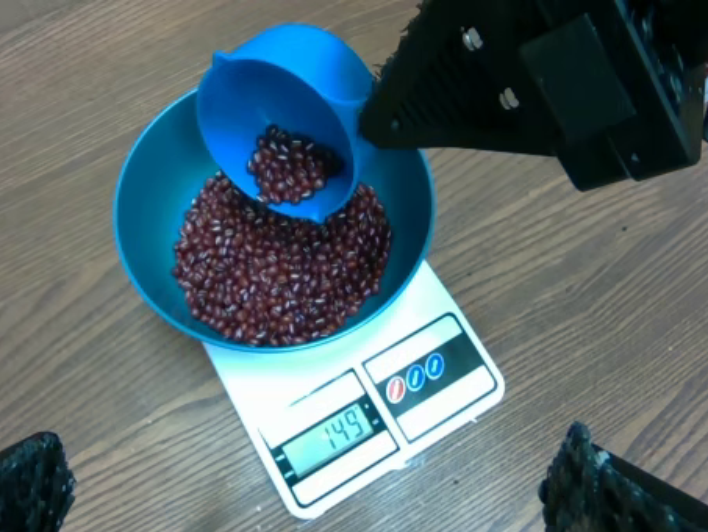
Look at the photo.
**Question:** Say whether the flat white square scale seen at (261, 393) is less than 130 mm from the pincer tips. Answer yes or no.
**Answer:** No

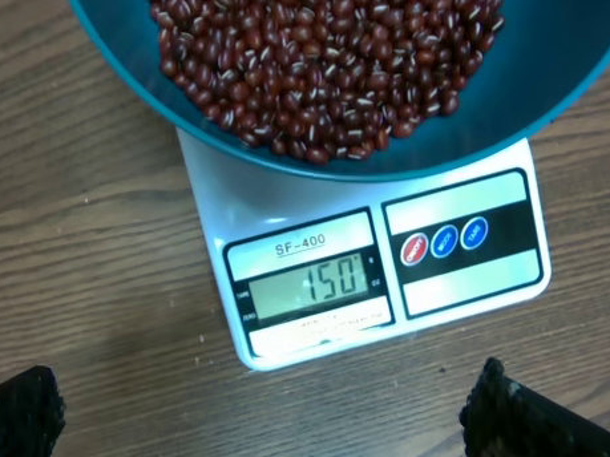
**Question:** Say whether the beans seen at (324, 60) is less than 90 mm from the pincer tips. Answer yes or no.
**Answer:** No

